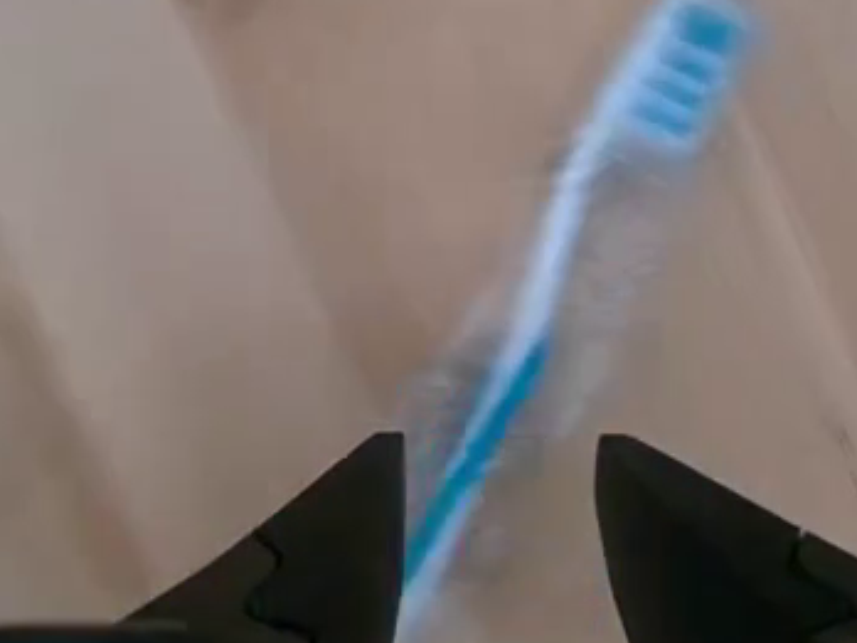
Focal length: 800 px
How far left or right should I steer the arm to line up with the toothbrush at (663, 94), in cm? About 3.5 cm to the right, I think.
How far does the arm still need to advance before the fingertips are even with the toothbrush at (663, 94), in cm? 6.8 cm from the fingertips.
